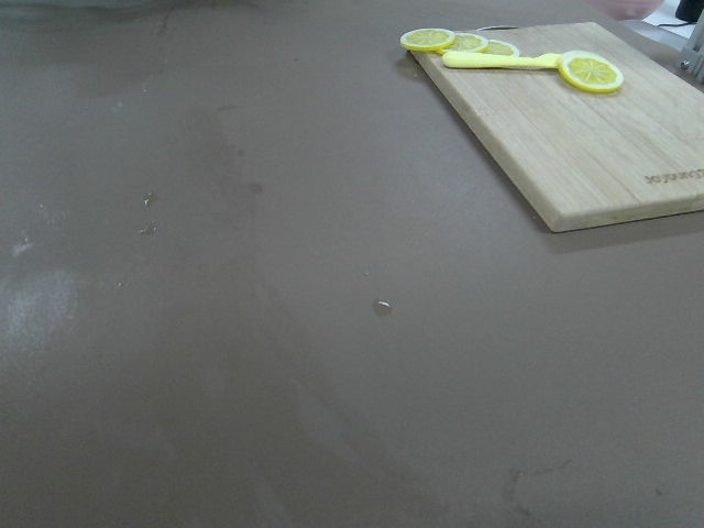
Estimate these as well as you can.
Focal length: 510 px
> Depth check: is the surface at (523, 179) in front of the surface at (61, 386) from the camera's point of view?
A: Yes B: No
B
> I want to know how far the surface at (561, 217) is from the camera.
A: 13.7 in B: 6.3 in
A
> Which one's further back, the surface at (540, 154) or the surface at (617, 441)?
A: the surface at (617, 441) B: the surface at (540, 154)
B
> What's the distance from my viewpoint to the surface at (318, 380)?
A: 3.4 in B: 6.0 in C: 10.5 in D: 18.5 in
C
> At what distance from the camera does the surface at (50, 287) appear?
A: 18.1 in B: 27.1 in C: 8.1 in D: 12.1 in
D
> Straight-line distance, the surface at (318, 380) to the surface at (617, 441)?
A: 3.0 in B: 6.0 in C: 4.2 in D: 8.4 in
B
